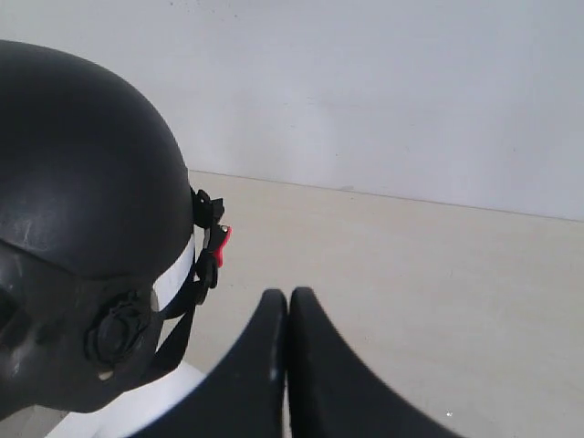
distance from the strap at [178, 333] to pixel [61, 151] is roughly 11.9 centimetres
Along the camera's viewing axis, the strap at [178, 333] is 25.3 centimetres out.
The photo places pixel [303, 248] at a depth of 62.1 centimetres.
The actual distance between pixel [383, 333] and pixel [394, 69] is close to 30.4 centimetres.
In the real scene, pixel [331, 211] and pixel [99, 125] are separated by 49.1 centimetres, point to point.
The 3D distance between pixel [303, 248] and pixel [360, 377] comes to 54.6 centimetres.
Looking through the camera, pixel [360, 377] is about 7.7 centimetres away.
The distance between the lens and pixel [394, 69] is 53.1 centimetres.
